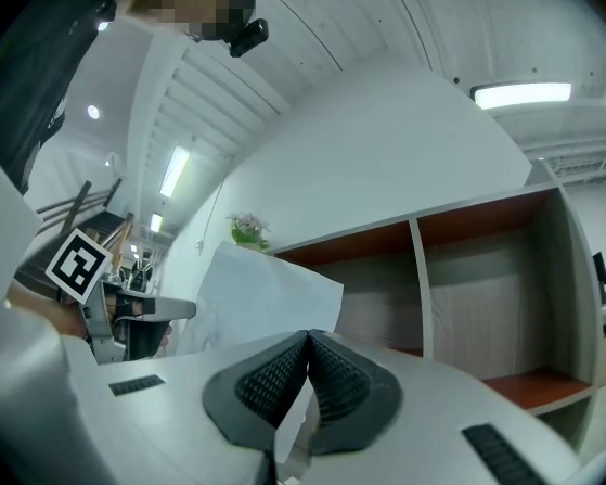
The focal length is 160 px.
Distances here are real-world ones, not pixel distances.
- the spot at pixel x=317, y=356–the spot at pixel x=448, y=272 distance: 31.3 cm
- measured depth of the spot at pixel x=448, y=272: 24.7 cm
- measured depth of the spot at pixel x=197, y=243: 149.8 cm
